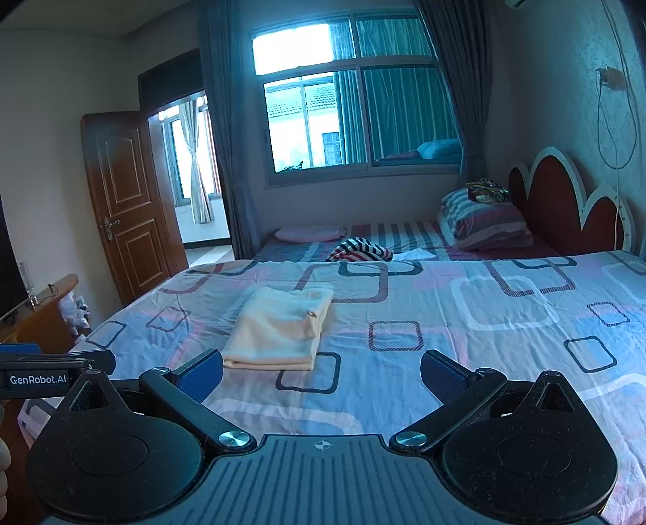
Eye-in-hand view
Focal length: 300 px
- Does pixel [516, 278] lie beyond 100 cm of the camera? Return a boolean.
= False
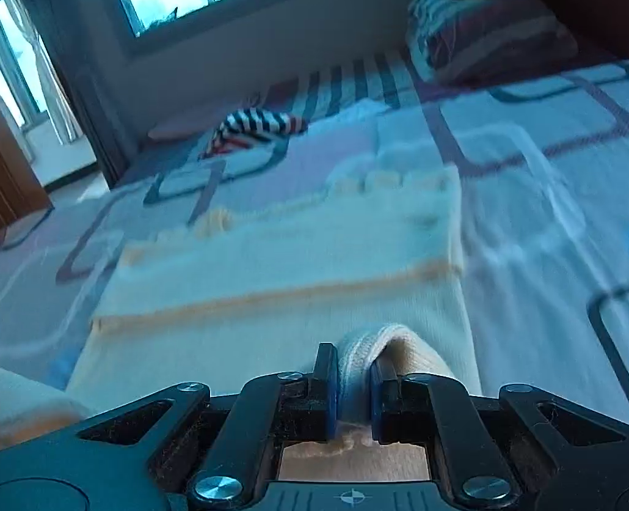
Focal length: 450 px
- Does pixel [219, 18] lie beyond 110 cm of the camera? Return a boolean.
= True
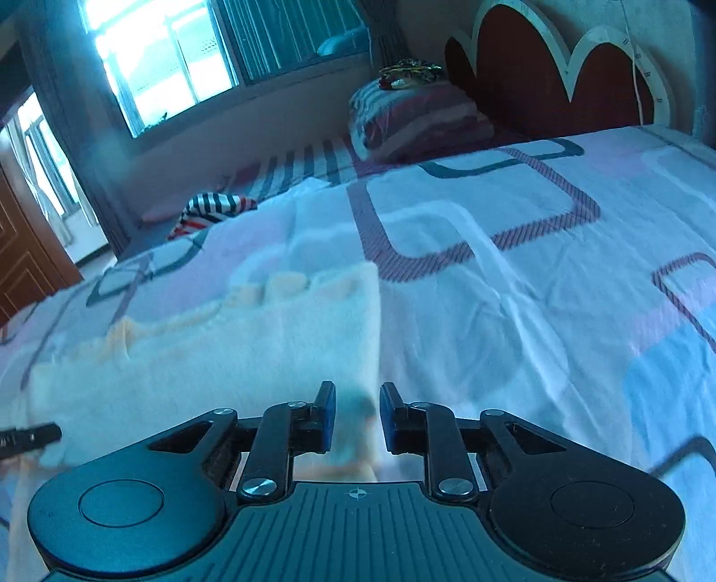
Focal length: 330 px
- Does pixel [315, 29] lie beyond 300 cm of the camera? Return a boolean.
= False
